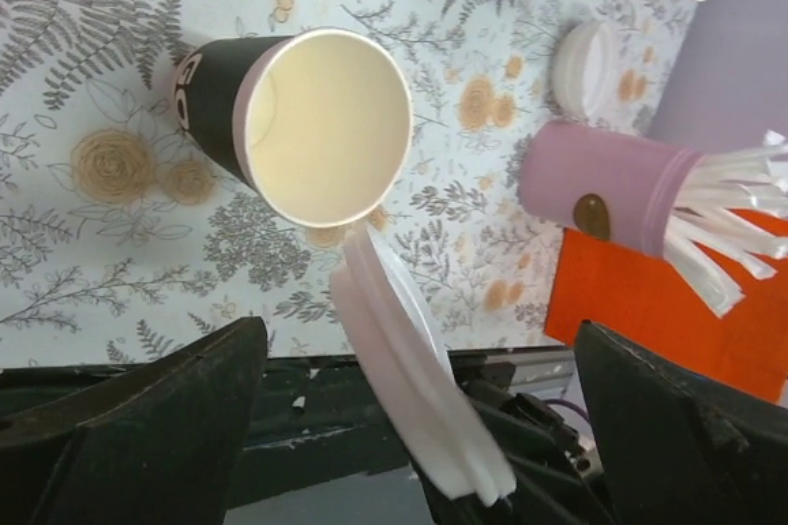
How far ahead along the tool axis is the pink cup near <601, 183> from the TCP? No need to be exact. 0.29m
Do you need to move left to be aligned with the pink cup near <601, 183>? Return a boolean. false
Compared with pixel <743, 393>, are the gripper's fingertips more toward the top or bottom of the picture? top
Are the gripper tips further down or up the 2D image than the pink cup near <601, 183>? down
